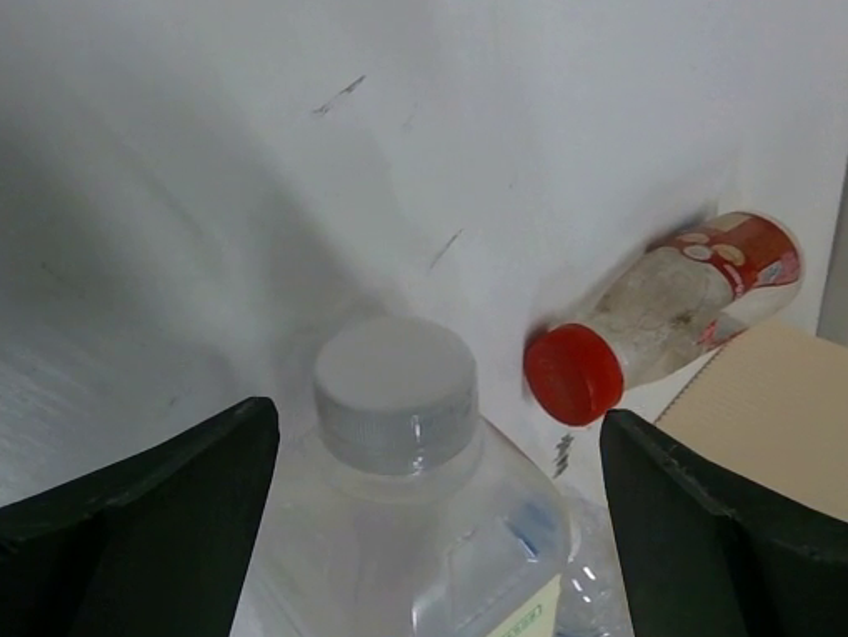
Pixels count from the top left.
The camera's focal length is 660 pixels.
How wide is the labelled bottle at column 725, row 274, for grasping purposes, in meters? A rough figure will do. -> 0.05m
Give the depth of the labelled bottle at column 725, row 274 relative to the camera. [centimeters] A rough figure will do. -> 28cm
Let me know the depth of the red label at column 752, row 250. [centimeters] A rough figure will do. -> 29cm
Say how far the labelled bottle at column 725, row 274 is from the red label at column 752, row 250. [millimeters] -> 24mm
